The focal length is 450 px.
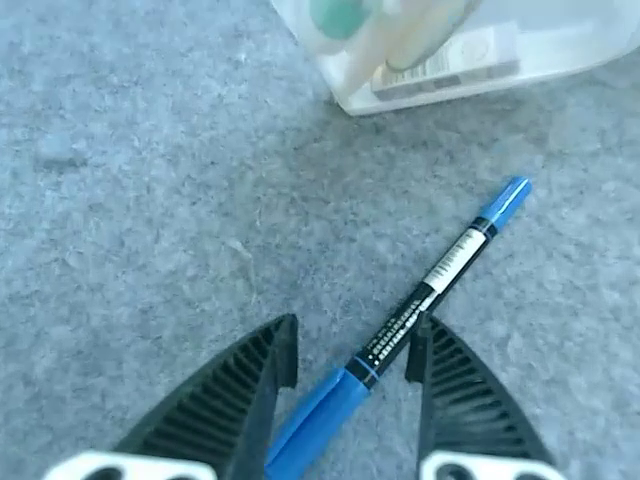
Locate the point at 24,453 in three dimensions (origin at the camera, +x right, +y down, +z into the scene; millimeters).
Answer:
(-111, 77, 162)

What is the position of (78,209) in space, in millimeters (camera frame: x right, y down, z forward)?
(-122, -15, 219)

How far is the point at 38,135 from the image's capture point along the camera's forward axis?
0.827 ft

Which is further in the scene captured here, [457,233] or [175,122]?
[175,122]

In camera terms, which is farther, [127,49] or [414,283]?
[127,49]

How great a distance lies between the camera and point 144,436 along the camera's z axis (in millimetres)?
80

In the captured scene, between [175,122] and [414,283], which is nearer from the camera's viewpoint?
[414,283]

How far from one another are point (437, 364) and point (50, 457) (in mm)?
144

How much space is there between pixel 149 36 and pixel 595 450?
312 mm

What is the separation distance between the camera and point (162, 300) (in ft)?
0.607

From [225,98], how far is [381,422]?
0.599 ft

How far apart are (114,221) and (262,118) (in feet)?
0.288

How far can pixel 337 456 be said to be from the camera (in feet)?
0.486

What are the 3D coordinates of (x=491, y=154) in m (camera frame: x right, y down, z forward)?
(0.071, -0.038, 0.200)

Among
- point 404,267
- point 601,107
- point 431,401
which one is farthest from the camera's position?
point 601,107

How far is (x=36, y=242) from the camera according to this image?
0.212 metres

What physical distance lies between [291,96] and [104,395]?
6.42 inches

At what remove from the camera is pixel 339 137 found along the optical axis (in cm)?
21.8

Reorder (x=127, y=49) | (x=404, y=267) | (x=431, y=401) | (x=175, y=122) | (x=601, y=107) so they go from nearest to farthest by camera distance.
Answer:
1. (x=431, y=401)
2. (x=404, y=267)
3. (x=601, y=107)
4. (x=175, y=122)
5. (x=127, y=49)

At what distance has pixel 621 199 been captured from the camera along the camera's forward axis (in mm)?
179

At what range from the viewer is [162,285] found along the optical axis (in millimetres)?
188

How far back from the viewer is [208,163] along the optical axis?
0.222m

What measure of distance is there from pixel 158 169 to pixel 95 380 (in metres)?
0.103
